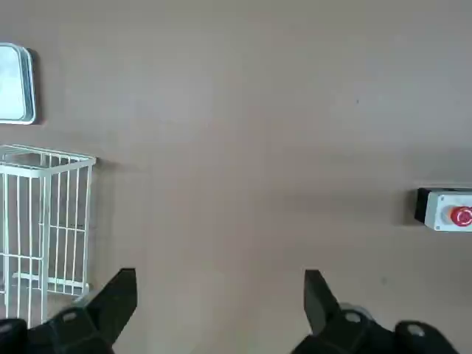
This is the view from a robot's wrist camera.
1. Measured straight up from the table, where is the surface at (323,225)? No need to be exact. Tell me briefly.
Relative to the table, the height of the surface at (323,225) is 0 cm.
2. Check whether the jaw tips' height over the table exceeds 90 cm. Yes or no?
No.
